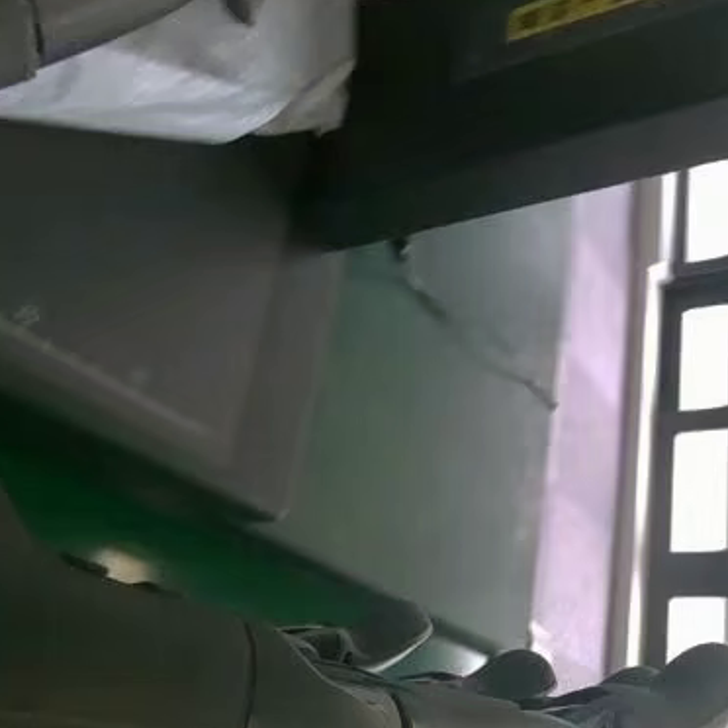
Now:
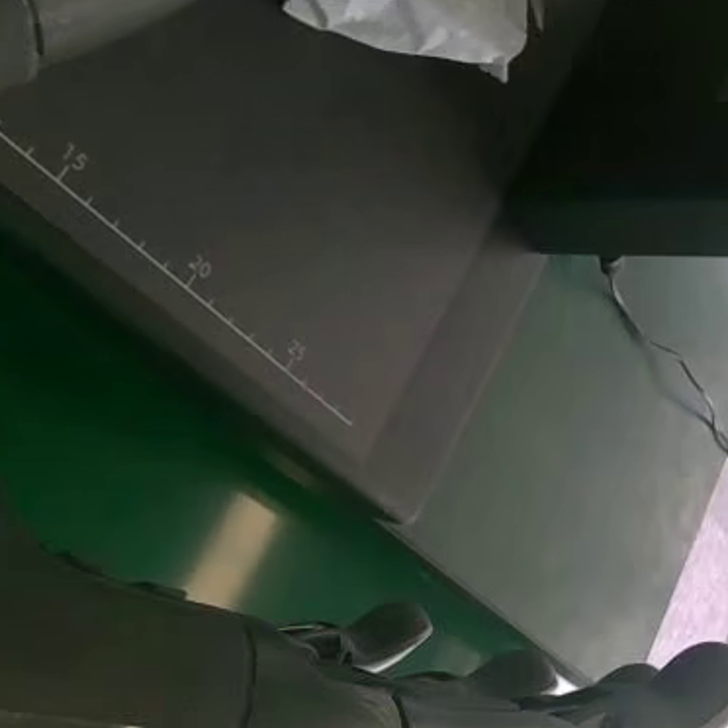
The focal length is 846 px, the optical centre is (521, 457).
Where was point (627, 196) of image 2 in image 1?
[401, 179]
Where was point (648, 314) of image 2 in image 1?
[448, 293]
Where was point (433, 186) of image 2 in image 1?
[225, 206]
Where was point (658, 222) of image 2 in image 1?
[434, 195]
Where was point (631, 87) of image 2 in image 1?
[380, 86]
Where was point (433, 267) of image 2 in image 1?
[244, 278]
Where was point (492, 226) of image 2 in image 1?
[288, 230]
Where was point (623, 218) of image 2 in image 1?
[402, 199]
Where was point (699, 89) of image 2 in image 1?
[439, 76]
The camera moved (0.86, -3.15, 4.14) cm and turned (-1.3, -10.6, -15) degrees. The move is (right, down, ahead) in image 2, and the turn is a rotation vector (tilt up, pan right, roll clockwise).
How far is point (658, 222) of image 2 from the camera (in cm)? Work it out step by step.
Same point in image 1: (434, 195)
Lens distortion: small
With the camera's turn undone = (434, 195) rotated by (1.3, 10.6, 15) degrees = (664, 179)
Shift in y = 179 - 222 = -43 px
Pixels from centre = 179 - 457 = -278 px
Depth = (focal length * move down - pixels from centre * move ahead) / shift = (846 * (-3.15) - (-278) * 4.14) / (-43) = (-2664.9 - (-1150.92)) / (-43) = -1513.98 / (-43) = 35.2 cm
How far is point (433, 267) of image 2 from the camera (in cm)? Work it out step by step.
Same point in image 1: (244, 278)
Lens distortion: small
With the camera's turn undone = (244, 278) rotated by (1.3, 10.6, 15) degrees = (462, 221)
Shift in y = 221 - 267 = -46 px
Pixels from centre = 221 - 457 = -236 px
Depth = (focal length * move down - pixels from centre * move ahead) / shift = (846 * (-3.15) - (-236) * 4.14) / (-46) = (-2664.9 - (-977.04)) / (-46) = -1687.86 / (-46) = 36.7 cm
